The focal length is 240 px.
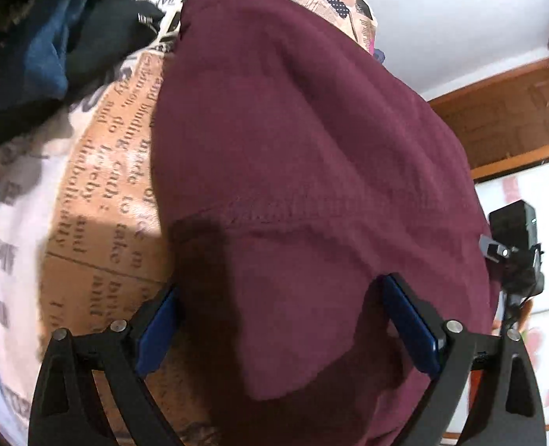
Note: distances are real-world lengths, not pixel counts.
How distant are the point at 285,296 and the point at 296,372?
34mm

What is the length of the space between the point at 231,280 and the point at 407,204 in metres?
0.104

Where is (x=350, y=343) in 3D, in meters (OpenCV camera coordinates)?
(0.033, 0.055, 0.095)

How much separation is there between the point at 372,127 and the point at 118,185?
141mm

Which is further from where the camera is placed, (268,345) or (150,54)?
(150,54)

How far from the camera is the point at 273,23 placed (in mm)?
119

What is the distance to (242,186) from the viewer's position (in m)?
0.103

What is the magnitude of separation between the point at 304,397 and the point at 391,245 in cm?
8.6

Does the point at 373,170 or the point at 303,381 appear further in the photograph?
the point at 373,170

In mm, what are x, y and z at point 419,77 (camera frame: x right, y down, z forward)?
(1165, -1172, 1419)

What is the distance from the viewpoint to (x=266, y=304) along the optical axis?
0.301 feet

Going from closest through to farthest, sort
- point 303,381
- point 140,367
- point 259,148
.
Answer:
1. point 140,367
2. point 303,381
3. point 259,148

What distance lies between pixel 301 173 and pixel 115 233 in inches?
3.63

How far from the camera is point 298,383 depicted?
8.5 centimetres

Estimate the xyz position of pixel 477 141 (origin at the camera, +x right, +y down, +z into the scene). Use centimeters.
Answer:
(155.7, -60.4, 127.9)

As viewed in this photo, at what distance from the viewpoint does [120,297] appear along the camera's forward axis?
8.9 cm

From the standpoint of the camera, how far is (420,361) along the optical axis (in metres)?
0.065

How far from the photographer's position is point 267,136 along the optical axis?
0.110 metres

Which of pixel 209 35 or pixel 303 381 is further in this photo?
pixel 209 35

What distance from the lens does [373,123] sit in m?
0.122

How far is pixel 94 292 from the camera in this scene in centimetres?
8.2

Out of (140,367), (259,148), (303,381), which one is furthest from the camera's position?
(259,148)

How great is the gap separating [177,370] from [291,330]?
5.8cm
